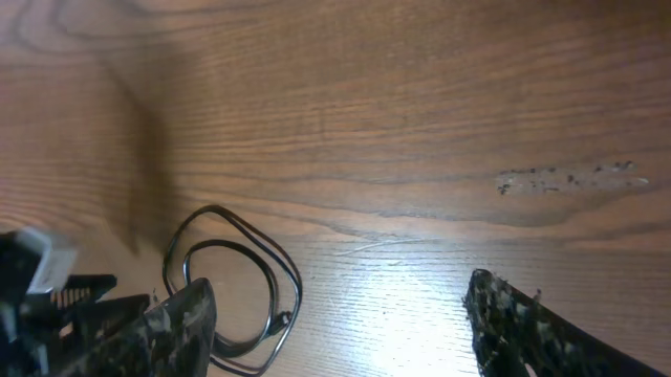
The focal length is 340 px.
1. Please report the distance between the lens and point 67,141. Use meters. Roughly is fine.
0.41 meters, roughly.
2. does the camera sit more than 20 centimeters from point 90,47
yes
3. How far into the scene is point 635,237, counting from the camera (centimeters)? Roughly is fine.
I'd say 21 centimeters.
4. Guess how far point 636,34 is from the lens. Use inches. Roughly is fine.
Point 636,34 sits about 8 inches away.
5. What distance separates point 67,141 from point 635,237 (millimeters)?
559 millimeters
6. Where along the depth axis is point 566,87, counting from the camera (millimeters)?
Point 566,87 sits about 210 millimeters away.
